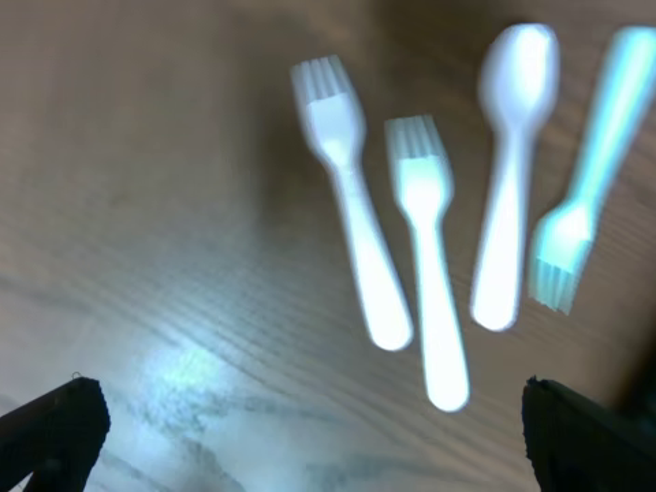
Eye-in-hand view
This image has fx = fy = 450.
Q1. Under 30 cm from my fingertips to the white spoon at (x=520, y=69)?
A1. Yep

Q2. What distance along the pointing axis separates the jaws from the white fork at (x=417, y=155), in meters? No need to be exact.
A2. Roughly 0.16 m

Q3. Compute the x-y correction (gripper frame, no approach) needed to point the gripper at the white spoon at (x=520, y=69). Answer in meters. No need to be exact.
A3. Right: 0.11 m; up: 0.05 m

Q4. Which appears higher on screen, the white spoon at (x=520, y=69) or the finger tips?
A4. The white spoon at (x=520, y=69)

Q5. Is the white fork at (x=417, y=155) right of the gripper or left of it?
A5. Right

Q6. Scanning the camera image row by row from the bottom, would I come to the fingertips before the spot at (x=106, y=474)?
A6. Nope

